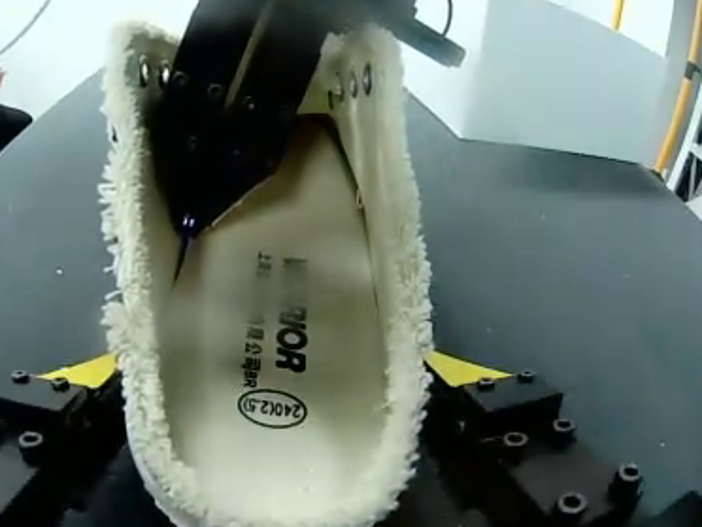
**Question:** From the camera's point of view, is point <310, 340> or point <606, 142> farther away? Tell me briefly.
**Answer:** Point <606, 142>, by depth.

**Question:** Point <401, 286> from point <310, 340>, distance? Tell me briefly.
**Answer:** They're about 0.036 meters apart.

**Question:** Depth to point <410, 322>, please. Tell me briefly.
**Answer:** Roughly 0.094 meters from the viewpoint.

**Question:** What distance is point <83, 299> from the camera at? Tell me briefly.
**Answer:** Close to 0.134 meters.

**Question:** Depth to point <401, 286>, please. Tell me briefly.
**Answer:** Maybe 0.096 meters.

